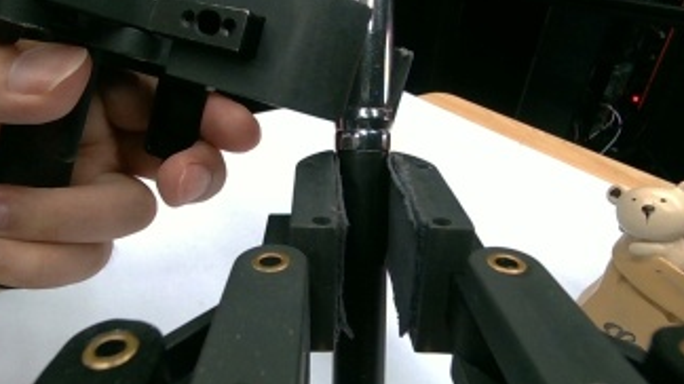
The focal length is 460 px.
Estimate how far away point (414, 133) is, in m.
0.488
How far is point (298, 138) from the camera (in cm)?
46.6
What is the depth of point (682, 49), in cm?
158.7
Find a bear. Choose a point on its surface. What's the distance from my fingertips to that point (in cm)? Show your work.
Where the fingertips would meet: pixel (358, 202), depth ≈ 11.2 cm
Bear: pixel (653, 209), depth ≈ 19.1 cm
Ahead = object depth - fingertip depth = 19.1 - 11.2 = 7.9 cm
Right of the fingertips ≈ 13.0 cm
Down from the fingertips ≈ 0.8 cm
Straight-line distance = √(ahead² + right² + down²) = √(7.9² + 13.0² + 0.8²) = 15.2 cm
